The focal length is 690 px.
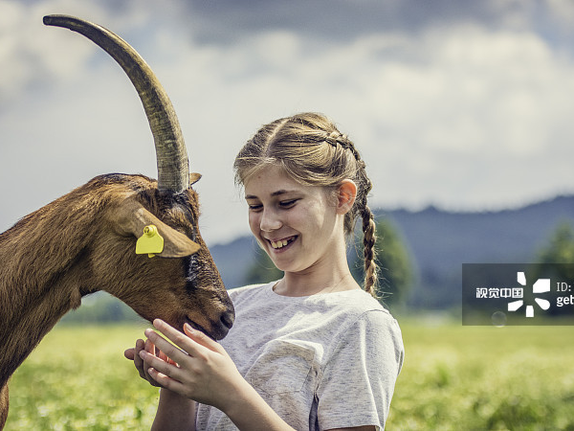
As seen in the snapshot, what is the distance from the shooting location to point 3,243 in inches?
120

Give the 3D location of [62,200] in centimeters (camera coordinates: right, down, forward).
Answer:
(-99, -7, 306)

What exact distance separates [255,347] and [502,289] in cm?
3601

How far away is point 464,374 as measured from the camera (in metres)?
10.9

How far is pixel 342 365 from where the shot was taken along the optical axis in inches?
107

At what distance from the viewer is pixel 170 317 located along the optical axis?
3010 millimetres

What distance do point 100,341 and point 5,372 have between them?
616 inches

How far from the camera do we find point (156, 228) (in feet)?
9.02

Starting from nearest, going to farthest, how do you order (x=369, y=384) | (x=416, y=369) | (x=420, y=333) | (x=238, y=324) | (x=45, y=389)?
(x=369, y=384), (x=238, y=324), (x=45, y=389), (x=416, y=369), (x=420, y=333)

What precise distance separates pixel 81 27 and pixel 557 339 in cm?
2867

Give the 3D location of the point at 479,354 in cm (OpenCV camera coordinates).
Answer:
(473, 341, 1667)

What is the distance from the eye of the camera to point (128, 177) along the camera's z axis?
309cm

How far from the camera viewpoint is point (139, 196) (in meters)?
2.95

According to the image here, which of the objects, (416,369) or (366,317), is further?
(416,369)

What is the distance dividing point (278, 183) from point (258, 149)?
0.27 metres

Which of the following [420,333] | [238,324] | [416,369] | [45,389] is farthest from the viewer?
[420,333]

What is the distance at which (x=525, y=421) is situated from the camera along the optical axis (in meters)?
7.11

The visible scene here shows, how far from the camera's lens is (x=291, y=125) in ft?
11.1

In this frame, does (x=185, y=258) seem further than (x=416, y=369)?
No

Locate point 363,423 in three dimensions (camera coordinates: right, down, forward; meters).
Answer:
(0.29, 0.80, 2.62)

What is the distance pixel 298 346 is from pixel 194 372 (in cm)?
47

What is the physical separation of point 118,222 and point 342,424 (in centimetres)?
122

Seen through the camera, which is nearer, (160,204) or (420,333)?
(160,204)
